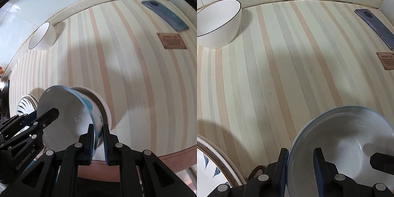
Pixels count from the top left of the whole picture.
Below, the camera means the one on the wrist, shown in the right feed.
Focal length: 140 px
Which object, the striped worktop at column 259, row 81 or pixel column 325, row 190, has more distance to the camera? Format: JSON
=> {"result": "striped worktop at column 259, row 81"}
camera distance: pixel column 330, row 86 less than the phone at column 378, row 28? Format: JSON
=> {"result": true}
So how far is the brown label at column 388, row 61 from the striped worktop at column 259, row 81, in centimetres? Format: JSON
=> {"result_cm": 29.0}
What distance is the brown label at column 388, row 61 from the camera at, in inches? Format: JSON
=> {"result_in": 10.3}
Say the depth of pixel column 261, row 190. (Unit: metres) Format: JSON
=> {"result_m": 0.061}
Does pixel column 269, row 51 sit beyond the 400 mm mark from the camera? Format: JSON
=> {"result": false}
